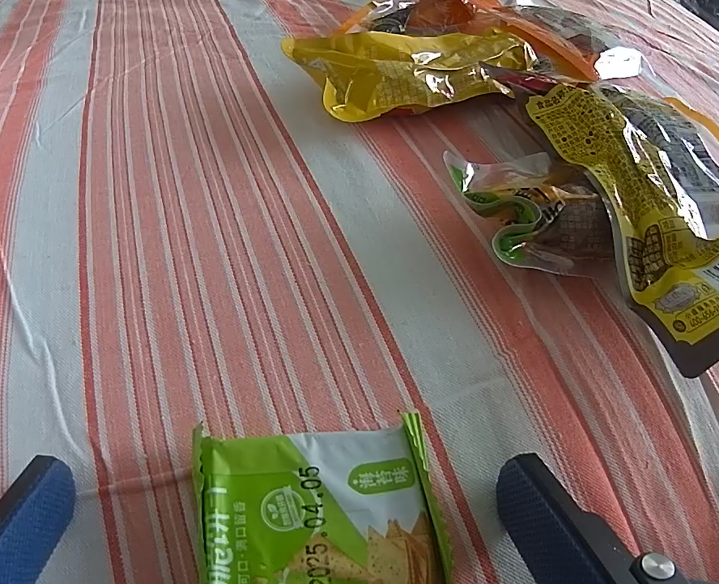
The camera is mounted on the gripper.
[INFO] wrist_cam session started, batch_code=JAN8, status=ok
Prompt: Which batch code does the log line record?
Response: JAN8

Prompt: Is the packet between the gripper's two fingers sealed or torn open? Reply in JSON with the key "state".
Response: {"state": "sealed"}

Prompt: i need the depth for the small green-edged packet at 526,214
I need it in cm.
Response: I'd say 14.5 cm.

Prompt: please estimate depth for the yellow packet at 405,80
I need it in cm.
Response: Close to 19.0 cm.

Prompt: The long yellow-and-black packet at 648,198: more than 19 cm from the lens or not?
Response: Nope

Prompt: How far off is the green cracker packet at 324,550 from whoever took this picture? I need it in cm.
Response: Roughly 9.0 cm from the viewpoint.

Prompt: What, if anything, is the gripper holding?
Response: nothing

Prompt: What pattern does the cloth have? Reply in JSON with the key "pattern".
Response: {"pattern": "stripes"}

